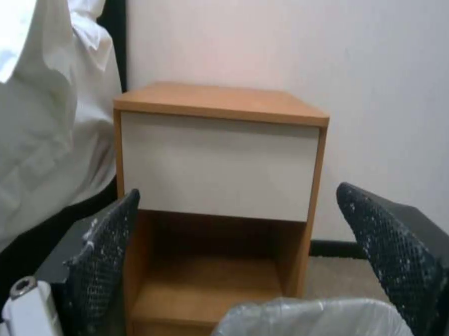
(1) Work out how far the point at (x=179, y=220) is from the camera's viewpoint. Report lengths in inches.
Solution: Roughly 31.9 in.
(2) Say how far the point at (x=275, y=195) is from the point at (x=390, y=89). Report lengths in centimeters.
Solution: Approximately 55.9 cm.
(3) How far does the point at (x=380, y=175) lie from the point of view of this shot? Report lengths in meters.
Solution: Maybe 0.848 m.
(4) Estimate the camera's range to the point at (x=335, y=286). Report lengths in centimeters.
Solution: Estimated at 78.1 cm.
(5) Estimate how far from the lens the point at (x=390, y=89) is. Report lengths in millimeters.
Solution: The depth is 771 mm.
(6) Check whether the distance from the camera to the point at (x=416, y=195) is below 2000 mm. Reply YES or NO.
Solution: YES
